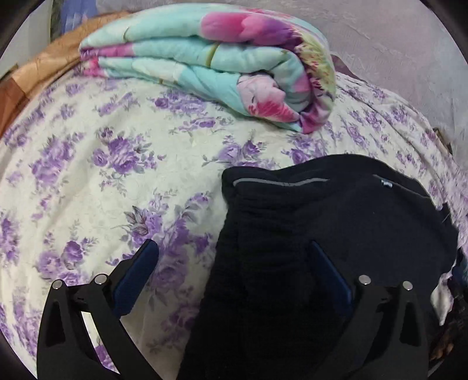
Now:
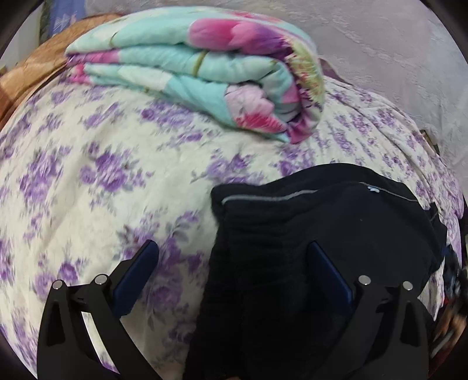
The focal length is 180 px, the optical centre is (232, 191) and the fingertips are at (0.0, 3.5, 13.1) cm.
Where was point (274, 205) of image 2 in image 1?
[285, 190]
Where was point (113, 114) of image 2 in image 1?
[127, 102]
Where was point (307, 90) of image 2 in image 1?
[318, 79]
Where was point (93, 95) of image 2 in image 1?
[107, 86]
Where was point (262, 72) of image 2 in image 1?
[273, 62]
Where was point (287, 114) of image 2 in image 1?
[299, 104]
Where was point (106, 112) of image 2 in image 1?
[119, 100]
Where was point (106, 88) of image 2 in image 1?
[120, 80]
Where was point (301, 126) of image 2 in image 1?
[313, 116]
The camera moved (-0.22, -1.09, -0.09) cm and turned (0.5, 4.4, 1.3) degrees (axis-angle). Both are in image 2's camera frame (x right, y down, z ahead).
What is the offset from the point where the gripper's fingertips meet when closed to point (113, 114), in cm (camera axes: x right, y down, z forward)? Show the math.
In image 1: (127, 102)
Lens distortion: too large to triangulate
Estimated depth ≈ 14.6 cm
Right of the camera ≈ -12.6 cm
Down from the camera ≈ -8.2 cm
Offset = (right, down, depth) − fingertips = (-12.6, -8.2, 14.6) − (0.0, 3.5, 13.1) = (-12.6, -11.7, 1.5) cm
Would the fingertips close on that exact spot? no
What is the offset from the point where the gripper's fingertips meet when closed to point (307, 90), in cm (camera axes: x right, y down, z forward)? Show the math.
In image 1: (318, 79)
Lens distortion: too large to triangulate
Estimated depth ≈ 14.0 cm
Right of the camera ≈ 7.1 cm
Down from the camera ≈ -9.6 cm
Offset = (right, down, depth) − fingertips = (7.1, -9.6, 14.0) − (0.0, 3.5, 13.1) = (7.1, -13.1, 0.9) cm
Would the fingertips close on that exact spot? no
